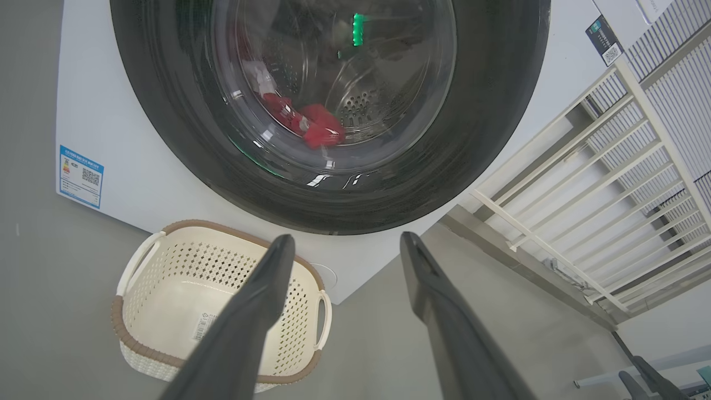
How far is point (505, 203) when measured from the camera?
153.6 centimetres

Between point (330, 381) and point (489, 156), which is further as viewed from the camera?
point (330, 381)

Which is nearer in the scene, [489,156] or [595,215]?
[489,156]

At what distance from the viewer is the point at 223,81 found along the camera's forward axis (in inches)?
14.71

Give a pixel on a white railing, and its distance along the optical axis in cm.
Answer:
(600,183), 137.8 cm

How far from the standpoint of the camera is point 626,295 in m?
1.90

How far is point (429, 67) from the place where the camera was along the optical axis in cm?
37.1

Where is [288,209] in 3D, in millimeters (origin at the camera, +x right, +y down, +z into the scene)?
(-110, -6, 452)

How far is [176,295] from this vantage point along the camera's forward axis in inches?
18.99

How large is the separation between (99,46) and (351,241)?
451mm

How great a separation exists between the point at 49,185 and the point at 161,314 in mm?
302

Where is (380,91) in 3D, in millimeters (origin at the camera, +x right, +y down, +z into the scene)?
(38, -180, 402)

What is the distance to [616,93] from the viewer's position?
1.15 meters

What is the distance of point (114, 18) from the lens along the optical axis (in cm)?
27.0

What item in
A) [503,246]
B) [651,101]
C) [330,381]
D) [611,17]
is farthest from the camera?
[503,246]

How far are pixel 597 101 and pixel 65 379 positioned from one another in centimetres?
185.1

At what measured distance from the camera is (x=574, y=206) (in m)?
1.48

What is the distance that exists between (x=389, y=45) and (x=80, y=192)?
54.9 cm
